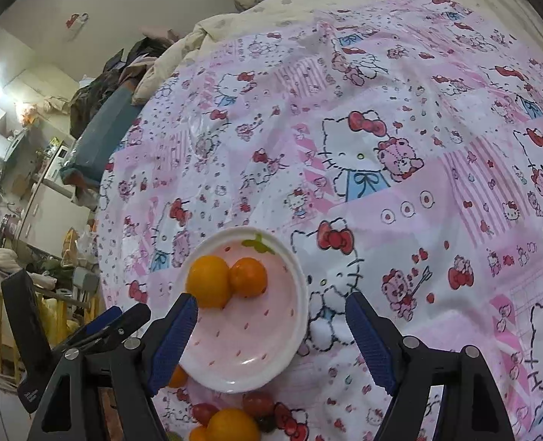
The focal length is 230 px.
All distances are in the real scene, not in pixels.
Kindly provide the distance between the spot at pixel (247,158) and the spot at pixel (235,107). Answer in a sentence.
The straight-line distance between the spot at pixel (247,158) and the spot at pixel (235,107) is 14.9 cm.

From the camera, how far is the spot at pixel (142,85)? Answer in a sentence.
The camera depth at the spot at pixel (142,85) is 62.9 cm.

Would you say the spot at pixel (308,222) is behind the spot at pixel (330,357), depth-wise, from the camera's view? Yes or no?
yes

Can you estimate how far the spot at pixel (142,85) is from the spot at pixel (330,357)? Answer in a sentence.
A straight line from the spot at pixel (330,357) to the spot at pixel (142,85) would be 90.4 cm long.

